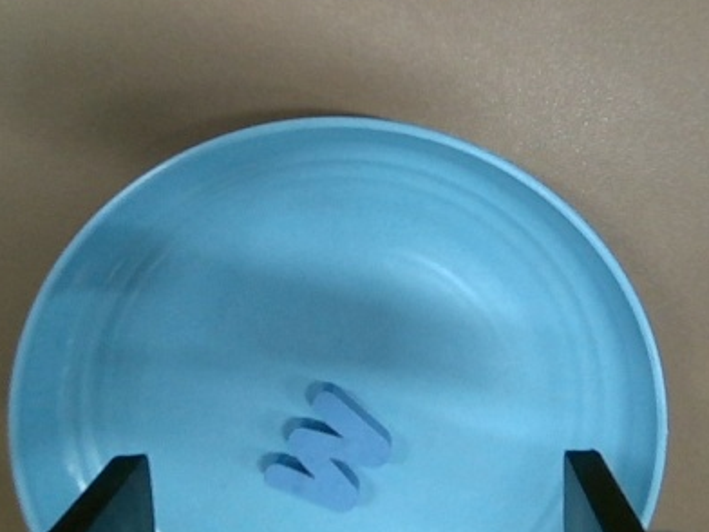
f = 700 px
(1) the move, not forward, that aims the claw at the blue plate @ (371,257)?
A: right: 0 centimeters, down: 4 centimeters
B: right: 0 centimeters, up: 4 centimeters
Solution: B: right: 0 centimeters, up: 4 centimeters
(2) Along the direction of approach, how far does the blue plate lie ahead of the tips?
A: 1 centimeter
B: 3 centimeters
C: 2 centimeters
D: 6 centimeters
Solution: D: 6 centimeters
